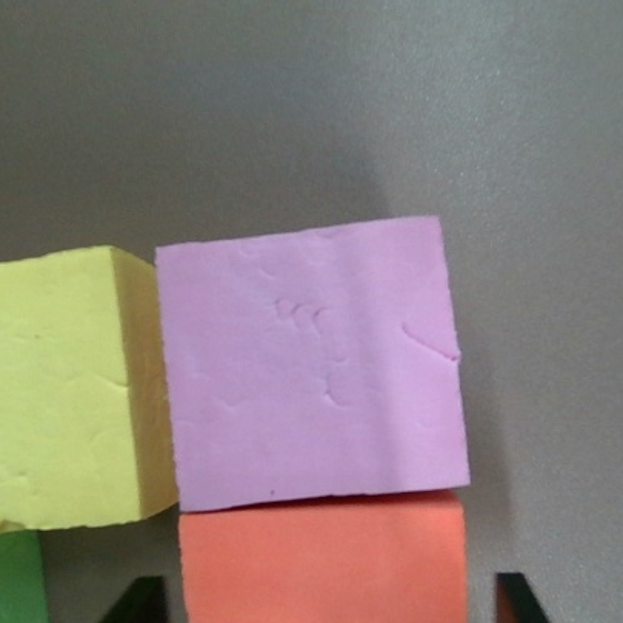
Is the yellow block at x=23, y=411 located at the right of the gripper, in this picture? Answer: No.
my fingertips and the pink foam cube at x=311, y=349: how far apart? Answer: Estimated at 7.3 cm.
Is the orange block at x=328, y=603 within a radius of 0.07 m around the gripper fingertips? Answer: Yes.
